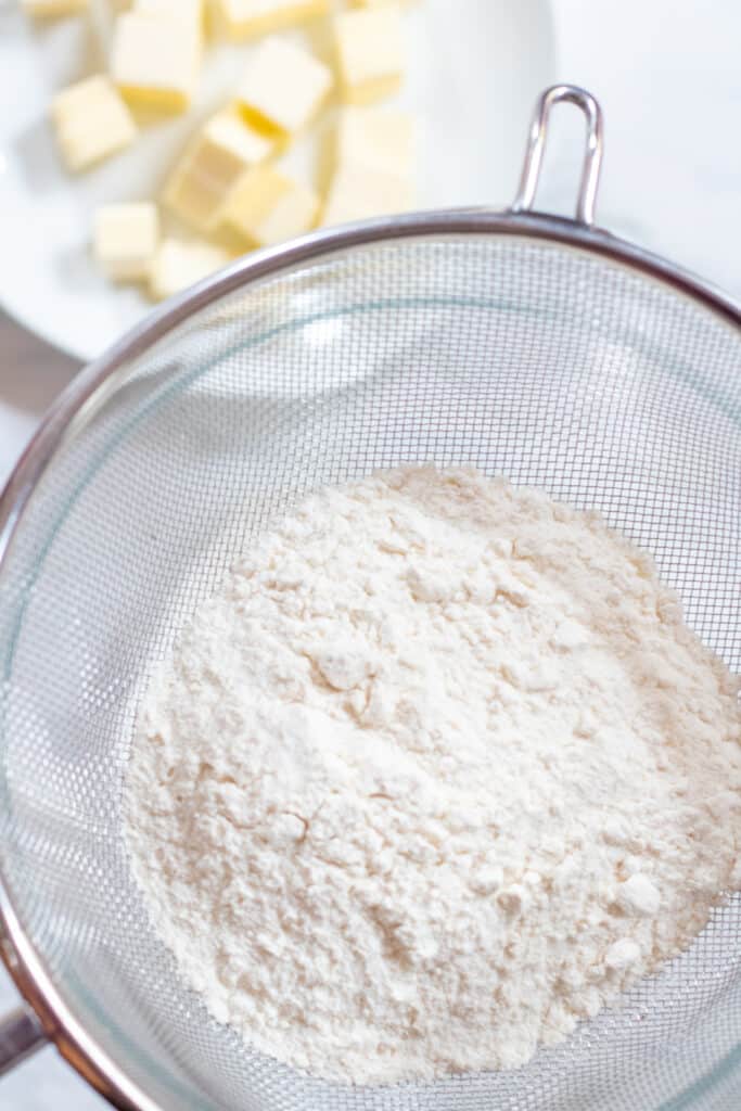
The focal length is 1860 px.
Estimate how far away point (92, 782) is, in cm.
40.4
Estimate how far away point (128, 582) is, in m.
0.416
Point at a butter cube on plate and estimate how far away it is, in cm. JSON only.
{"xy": [214, 169], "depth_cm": 44.7}
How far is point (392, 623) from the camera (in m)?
0.384
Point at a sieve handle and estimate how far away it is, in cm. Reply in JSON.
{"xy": [540, 149], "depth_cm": 38.1}
